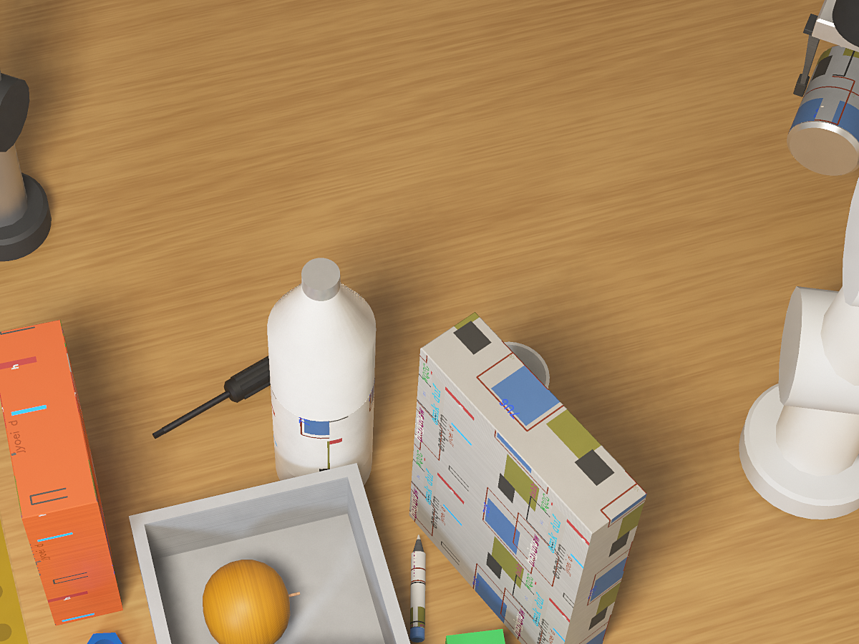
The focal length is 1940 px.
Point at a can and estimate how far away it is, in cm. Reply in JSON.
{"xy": [829, 116], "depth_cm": 180.7}
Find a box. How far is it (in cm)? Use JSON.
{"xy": [56, 474], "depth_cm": 151.5}
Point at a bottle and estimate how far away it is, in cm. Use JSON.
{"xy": [321, 375], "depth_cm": 154.8}
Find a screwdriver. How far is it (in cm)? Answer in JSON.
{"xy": [233, 391], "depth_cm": 177.7}
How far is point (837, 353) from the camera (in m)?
1.558
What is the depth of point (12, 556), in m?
1.705
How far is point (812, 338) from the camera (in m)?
1.585
